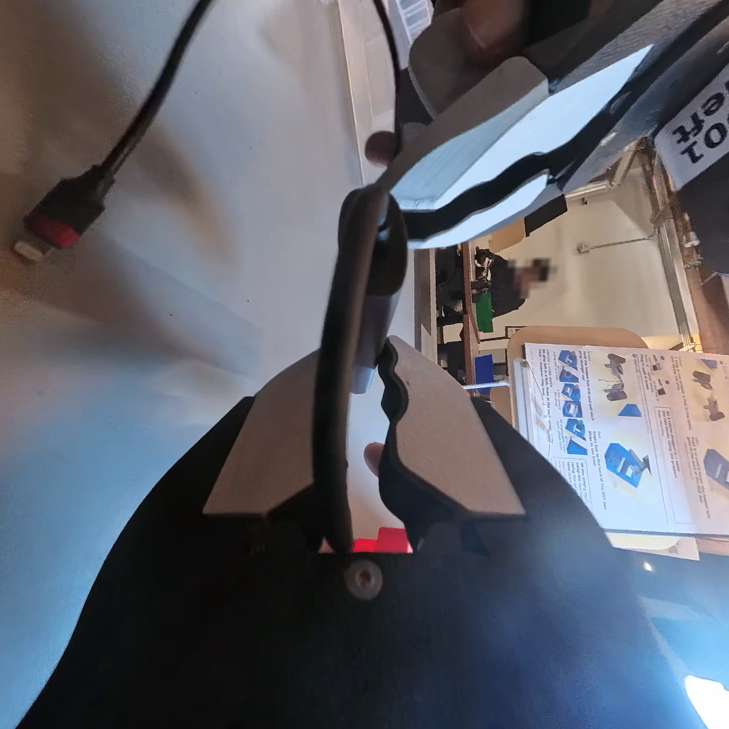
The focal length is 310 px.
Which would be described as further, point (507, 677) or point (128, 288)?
point (128, 288)

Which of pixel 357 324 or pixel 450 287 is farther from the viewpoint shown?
pixel 450 287

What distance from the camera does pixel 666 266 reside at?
3.898 meters

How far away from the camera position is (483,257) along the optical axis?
239.2 cm

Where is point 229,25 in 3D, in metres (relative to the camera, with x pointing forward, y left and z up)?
(0.168, 0.074, 0.186)

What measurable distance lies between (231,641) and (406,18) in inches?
18.39

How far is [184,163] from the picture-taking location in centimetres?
13.7

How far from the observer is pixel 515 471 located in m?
0.071

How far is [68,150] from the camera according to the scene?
9.9cm

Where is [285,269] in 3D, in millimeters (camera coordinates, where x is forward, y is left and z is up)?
(199, 52, 62)

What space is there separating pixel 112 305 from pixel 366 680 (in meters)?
0.127

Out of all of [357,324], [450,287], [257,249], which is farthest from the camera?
[450,287]

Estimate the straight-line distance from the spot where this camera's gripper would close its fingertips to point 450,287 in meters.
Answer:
1.870

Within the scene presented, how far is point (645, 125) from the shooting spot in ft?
0.448

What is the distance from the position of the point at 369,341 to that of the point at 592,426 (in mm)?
537

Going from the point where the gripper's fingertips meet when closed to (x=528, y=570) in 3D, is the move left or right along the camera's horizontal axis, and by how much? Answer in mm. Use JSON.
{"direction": "right", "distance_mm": 29}

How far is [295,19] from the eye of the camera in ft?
0.760

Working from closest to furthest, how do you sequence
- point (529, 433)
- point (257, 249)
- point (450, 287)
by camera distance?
point (257, 249) → point (529, 433) → point (450, 287)

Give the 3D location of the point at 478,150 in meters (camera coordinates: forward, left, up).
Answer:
(0.093, -0.035, 0.065)

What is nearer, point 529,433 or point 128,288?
point 128,288

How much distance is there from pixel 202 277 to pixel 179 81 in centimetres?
8.7

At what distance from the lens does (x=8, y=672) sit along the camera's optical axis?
0.079 metres

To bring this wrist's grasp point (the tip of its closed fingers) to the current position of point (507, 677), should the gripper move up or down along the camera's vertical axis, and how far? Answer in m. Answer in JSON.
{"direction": "down", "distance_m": 0.049}

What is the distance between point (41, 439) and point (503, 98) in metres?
0.164

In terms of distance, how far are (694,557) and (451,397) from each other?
8.238 ft

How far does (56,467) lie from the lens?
3.57 inches

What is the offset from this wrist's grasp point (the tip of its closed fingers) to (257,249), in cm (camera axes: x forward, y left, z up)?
(3.3, 6.1, 5.8)
